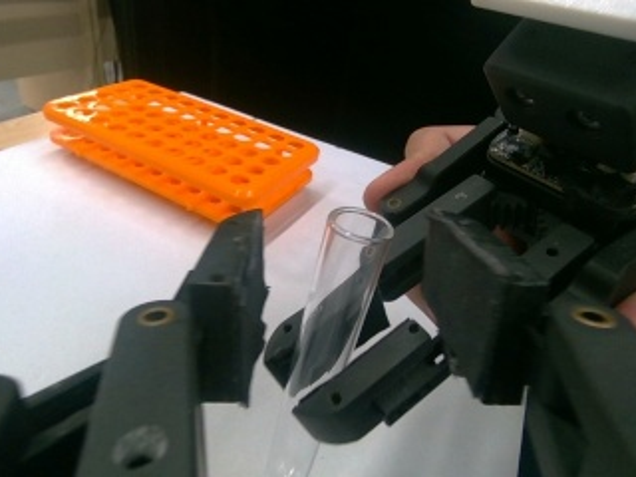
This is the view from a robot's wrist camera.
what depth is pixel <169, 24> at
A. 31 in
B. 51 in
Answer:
B.
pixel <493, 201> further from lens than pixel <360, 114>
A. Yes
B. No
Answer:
B.
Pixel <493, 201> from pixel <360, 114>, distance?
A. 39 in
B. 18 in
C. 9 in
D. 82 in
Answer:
A.
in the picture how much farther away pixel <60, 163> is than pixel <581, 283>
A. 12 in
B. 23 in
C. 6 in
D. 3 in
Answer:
A.
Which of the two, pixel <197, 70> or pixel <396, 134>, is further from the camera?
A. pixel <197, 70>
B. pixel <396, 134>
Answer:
A.
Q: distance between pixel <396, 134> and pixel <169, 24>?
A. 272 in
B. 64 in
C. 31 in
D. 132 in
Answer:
C.
